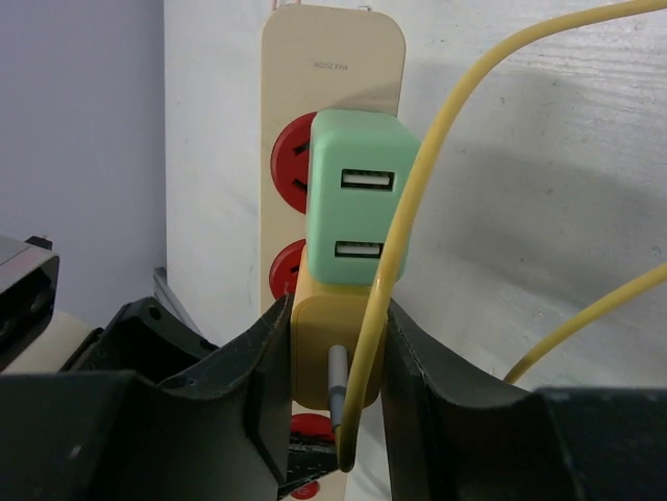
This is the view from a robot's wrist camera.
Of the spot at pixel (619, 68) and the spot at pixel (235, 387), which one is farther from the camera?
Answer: the spot at pixel (619, 68)
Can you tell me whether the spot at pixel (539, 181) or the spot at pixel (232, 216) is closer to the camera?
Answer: the spot at pixel (539, 181)
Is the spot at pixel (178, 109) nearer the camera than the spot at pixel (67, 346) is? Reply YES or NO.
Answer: NO
